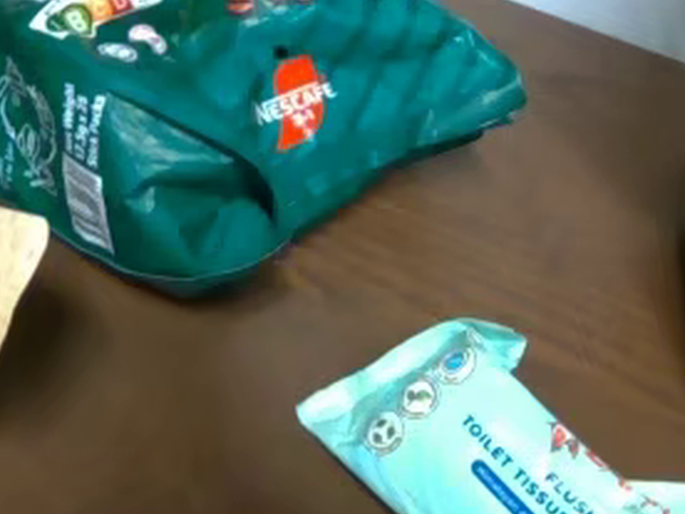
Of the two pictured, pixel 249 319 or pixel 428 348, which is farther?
pixel 249 319

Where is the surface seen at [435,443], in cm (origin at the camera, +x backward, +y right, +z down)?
(-24.1, 2.8, 5.6)

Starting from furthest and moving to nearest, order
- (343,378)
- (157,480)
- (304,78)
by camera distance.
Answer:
(304,78), (343,378), (157,480)

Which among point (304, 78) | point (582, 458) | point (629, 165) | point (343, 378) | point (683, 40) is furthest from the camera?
point (683, 40)

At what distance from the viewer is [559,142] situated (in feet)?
1.520

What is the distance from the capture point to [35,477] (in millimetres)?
239

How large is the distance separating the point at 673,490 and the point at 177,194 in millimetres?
175

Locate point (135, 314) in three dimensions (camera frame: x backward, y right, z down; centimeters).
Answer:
(-29.4, -7.5, 2.1)

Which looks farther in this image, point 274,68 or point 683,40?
point 683,40

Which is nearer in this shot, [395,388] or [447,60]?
[395,388]

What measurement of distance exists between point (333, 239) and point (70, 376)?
5.12 inches

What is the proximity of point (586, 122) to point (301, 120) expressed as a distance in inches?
9.22

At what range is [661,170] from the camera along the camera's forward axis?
0.472 meters

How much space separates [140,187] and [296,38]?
0.104 metres

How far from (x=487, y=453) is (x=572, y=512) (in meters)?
0.028

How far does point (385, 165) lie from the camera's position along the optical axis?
34.6cm

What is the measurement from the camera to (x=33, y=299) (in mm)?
287

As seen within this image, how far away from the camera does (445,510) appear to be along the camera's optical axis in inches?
9.26

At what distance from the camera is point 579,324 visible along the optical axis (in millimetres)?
353

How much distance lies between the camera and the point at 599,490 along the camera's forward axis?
221 millimetres

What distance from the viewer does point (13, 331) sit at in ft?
0.902

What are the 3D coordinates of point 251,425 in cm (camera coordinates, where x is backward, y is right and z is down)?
(-27.2, -3.0, 5.7)

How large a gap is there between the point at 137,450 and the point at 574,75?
0.398m
